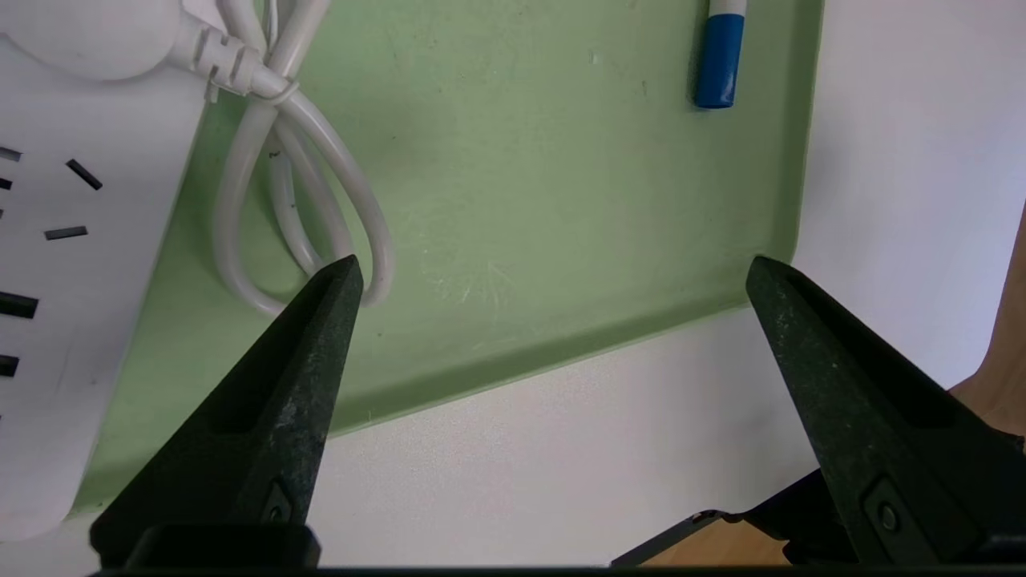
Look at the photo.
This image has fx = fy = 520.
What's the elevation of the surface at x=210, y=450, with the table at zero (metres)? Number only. 0.105
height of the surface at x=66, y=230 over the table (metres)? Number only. 0.031
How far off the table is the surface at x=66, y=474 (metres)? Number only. 0.032
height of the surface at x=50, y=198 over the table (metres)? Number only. 0.030
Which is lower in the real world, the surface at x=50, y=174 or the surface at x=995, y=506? surface at x=50, y=174
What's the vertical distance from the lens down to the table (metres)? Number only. 0.179
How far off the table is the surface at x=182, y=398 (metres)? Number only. 0.000
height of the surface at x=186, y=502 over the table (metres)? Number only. 0.112
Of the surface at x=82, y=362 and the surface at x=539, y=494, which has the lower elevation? surface at x=539, y=494
